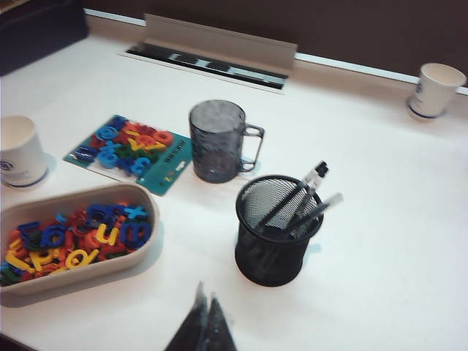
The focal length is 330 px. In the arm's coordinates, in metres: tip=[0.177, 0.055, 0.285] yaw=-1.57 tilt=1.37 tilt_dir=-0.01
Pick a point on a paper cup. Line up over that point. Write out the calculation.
Paper cup: pixel (23, 164)
Spot straight below the gripper: below the picture
Offset right in the picture ~ -0.265 m
Offset up in the picture ~ 0.273 m
Picture right, in the arm's axes = (cos(yaw), sin(yaw)) = (cos(-1.57), sin(-1.57)) = (0.001, -1.000)
Picture up, in the arm's axes = (-sin(yaw), cos(yaw)) = (1.000, 0.001)
Move = offset right * picture right + offset up * picture up = -0.265 * (0.001, -1.000) + 0.273 * (1.000, 0.001) = (0.273, 0.265) m
New position = tip + move = (0.177, 0.055) + (0.273, 0.265) = (0.450, 0.320) m
Distance to move = sqrt(0.273**2 + 0.265**2) = 0.380 m
Lined up to begin with (within 0.02 m)? 0.380 >= 0.02, so no
